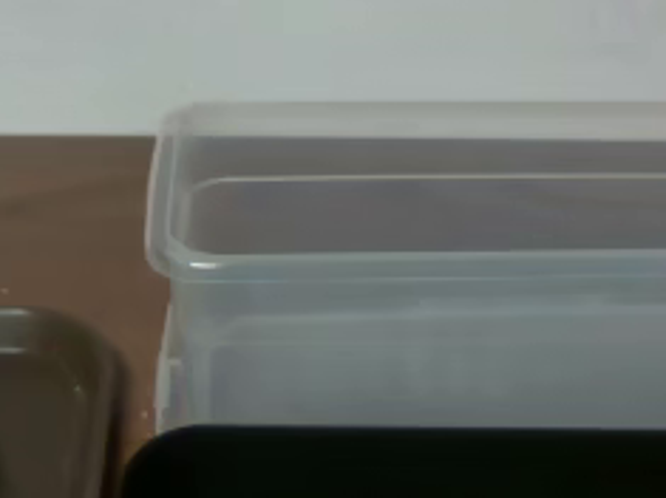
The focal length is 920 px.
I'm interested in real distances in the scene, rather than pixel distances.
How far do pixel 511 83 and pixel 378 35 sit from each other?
3.81 inches

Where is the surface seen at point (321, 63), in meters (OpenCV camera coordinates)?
(-0.008, -0.121, 0.603)

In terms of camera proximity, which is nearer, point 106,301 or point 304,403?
point 304,403

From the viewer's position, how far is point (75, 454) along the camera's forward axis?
34.2cm

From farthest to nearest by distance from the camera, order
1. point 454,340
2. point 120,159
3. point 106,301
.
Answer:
1. point 120,159
2. point 106,301
3. point 454,340

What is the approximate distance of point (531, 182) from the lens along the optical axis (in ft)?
1.344

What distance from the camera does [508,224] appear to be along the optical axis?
1.372ft

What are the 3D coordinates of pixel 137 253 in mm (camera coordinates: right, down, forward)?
(-102, 2, 479)

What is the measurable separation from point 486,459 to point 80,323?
18.9 centimetres

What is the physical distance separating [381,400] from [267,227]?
0.107 metres

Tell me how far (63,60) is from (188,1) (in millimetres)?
90

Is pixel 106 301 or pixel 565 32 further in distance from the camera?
pixel 565 32

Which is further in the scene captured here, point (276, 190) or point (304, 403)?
point (276, 190)

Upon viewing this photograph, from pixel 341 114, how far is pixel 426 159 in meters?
0.042

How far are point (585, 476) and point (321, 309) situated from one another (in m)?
0.111

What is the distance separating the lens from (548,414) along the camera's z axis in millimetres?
344

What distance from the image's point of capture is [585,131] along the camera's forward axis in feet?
1.317

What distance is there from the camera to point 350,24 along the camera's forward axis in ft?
1.939

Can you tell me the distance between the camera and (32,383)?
0.377 meters

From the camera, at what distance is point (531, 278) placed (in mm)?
294

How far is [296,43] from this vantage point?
595mm

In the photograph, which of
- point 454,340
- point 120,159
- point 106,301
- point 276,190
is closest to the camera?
point 454,340

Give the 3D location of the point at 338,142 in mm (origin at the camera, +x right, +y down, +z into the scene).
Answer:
(2, -44, 385)
